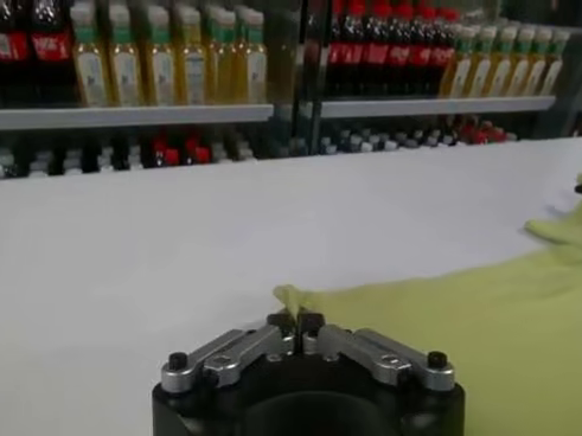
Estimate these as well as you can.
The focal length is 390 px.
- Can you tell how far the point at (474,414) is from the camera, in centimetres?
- 20.4 cm
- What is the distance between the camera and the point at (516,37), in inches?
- 47.1 in
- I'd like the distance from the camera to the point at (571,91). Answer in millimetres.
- 1291 mm
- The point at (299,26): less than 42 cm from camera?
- no
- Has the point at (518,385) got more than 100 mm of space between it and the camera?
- yes
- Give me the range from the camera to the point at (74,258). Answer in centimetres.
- 27.7 cm
